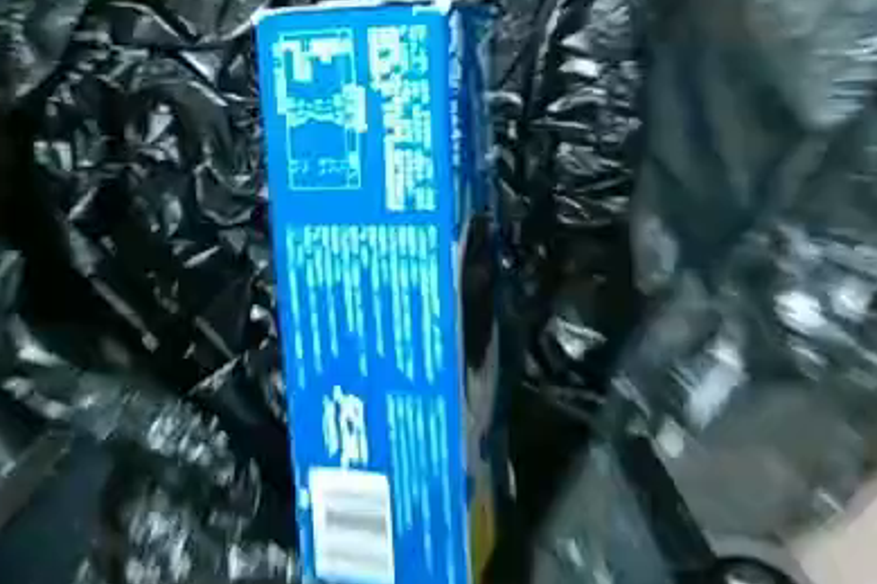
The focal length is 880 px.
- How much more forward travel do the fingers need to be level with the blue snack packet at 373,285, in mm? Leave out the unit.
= 91
